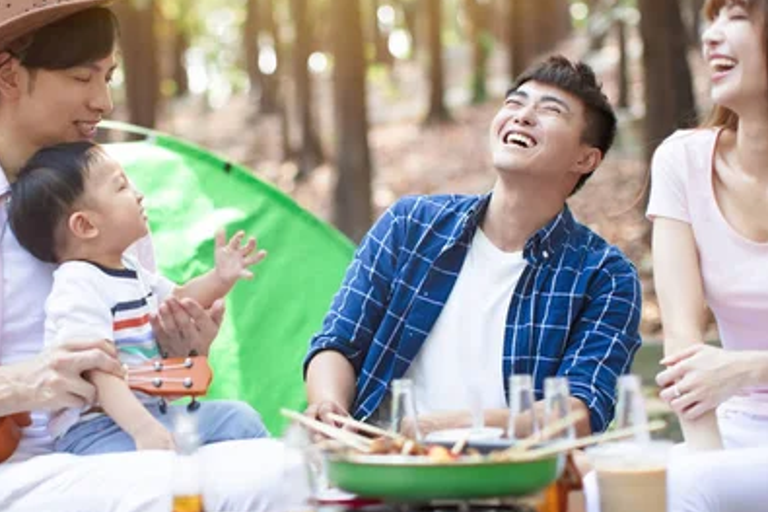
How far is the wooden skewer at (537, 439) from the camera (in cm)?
245.9
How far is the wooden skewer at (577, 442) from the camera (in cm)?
241.6
